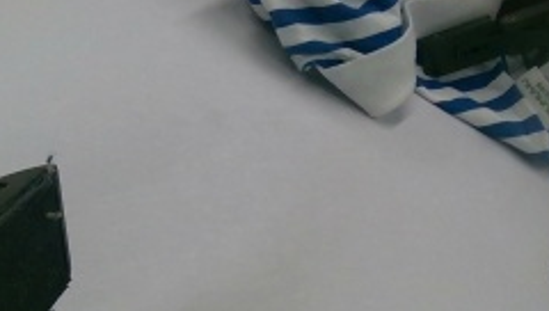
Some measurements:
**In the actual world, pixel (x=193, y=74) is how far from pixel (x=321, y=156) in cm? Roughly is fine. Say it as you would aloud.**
seven centimetres

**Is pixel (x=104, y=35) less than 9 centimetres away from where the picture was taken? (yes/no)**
no

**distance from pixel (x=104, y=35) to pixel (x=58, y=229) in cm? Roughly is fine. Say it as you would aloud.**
sixteen centimetres

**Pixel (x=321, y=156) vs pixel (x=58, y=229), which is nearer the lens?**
pixel (x=58, y=229)

